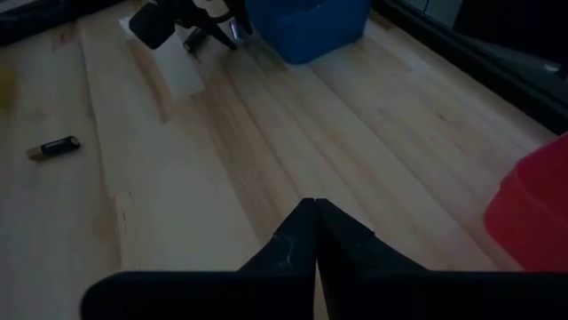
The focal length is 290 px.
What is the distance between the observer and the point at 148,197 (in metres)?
0.272

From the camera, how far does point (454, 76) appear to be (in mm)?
306

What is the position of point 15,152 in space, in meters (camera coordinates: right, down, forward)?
(-0.314, -0.010, 0.330)

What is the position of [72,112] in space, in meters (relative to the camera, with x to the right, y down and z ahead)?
(-0.268, -0.061, 0.356)

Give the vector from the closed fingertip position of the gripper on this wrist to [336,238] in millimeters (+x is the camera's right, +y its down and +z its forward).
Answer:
(2, 1, -37)

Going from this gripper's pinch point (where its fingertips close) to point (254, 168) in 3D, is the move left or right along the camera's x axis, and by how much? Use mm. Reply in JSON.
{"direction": "left", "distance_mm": 41}

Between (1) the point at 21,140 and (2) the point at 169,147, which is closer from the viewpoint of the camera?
(2) the point at 169,147

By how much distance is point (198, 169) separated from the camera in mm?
283

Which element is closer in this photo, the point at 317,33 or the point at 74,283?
the point at 74,283

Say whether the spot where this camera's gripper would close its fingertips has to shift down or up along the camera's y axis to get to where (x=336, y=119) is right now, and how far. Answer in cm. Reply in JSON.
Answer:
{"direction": "up", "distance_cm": 6.1}

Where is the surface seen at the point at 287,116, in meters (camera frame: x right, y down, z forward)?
(0.001, -0.047, 0.305)

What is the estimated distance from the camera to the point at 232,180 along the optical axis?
270 mm

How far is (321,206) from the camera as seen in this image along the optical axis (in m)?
0.095

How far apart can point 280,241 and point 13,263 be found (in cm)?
31.1

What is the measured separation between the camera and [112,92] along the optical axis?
1.203ft

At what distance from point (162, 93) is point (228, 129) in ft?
0.371

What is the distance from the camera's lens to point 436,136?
267mm

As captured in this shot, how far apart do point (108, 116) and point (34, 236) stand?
5.83 inches

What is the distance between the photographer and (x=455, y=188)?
0.776ft

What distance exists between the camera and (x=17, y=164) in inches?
12.58

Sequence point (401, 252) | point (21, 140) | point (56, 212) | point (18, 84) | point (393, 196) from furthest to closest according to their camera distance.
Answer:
point (18, 84), point (21, 140), point (56, 212), point (393, 196), point (401, 252)

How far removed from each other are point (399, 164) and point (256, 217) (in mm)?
135

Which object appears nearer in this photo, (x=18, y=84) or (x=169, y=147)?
(x=169, y=147)

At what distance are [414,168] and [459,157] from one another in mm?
41

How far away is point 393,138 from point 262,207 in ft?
0.457

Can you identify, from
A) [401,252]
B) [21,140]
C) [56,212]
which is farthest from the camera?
[21,140]

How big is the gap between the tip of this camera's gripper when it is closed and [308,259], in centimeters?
4.8
